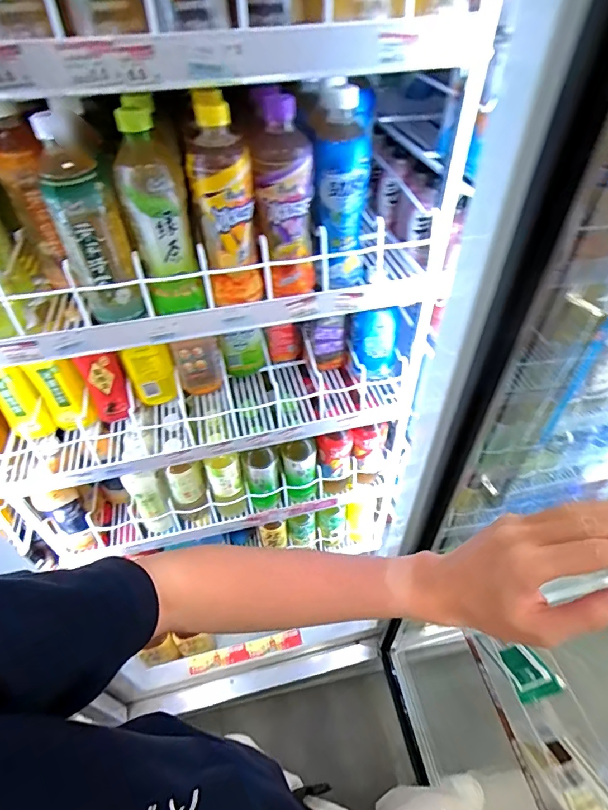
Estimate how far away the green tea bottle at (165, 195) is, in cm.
48.9
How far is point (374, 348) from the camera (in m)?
0.727
